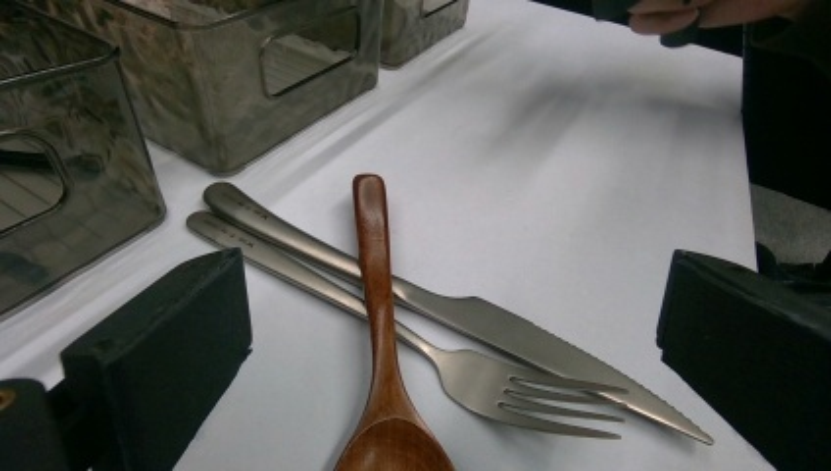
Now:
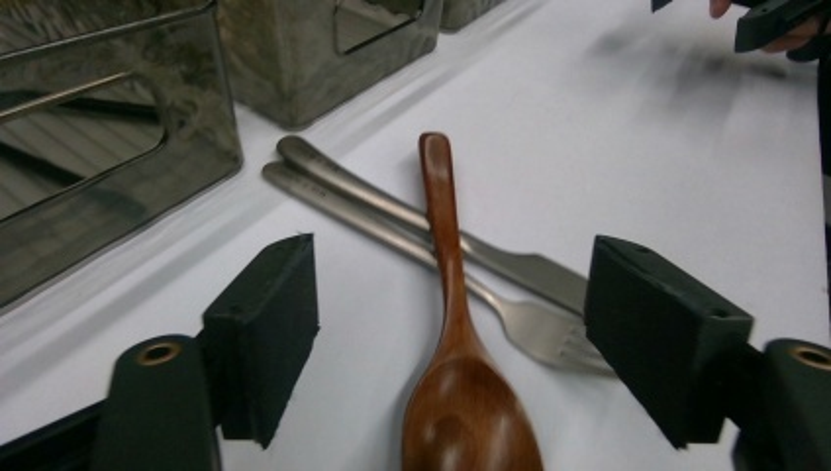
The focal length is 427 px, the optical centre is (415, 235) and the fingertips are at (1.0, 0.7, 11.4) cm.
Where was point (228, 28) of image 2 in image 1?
[146, 74]
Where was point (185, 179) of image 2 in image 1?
[98, 235]
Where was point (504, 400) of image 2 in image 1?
[436, 465]
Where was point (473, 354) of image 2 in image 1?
[403, 415]
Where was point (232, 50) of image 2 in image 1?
[153, 95]
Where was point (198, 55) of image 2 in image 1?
[105, 105]
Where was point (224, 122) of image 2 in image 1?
[140, 172]
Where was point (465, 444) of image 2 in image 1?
out of view
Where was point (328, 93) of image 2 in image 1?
[260, 136]
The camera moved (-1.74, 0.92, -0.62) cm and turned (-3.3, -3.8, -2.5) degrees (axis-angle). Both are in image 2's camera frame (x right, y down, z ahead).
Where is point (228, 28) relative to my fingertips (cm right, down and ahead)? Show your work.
In image 1: (146, 74)
Lens distortion: small
With the camera's turn undone = (146, 74) rotated by (3.3, 3.8, 2.5) degrees = (186, 41)
Parallax in x = 186 - 228 = -42 px
Pixels from centre = 186 - 415 = -229 px
Depth = (focal length * move right - pixels from centre * move ahead) / parallax = (427 * (-1.74) - (-229) * (-0.62)) / (-42) = (-742.98 - 141.98) / (-42) = -884.96 / (-42) = 21.1 cm
Right of the camera: about -9.4 cm
Down from the camera: about -10.3 cm
From the fingertips = (right, down, depth) - fingertips = (-9.4, -10.3, 21.1) - (1.0, 0.7, 11.4) = (-10.4, -11.0, 9.7) cm
Between the fingers? no
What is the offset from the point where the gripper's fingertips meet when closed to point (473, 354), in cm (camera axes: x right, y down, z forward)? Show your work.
In image 1: (403, 415)
Lens distortion: small
With the camera's turn undone = (403, 415) rotated by (3.3, 3.8, 2.5) degrees = (424, 387)
Parallax in x = 424 - 473 = -49 px
Pixels from centre = 424 - 415 = 9 px
Depth = (focal length * move right - pixels from centre * move ahead) / parallax = (427 * (-1.74) - 9 * (-0.62)) / (-49) = (-742.98 - (-5.58)) / (-49) = -737.4 / (-49) = 15.0 cm
Right of the camera = (x - centre x) * depth / focal length = (473 - 415) * 15.0 / 427 = 2.0 cm
Down from the camera = (y - centre y) * depth / focal length = (354 - 235) * 15.0 / 427 = 4.2 cm
From the fingertips = (right, down, depth) - fingertips = (2.0, 4.2, 15.0) - (1.0, 0.7, 11.4) = (1.0, 3.5, 3.6) cm
Between the fingers? no
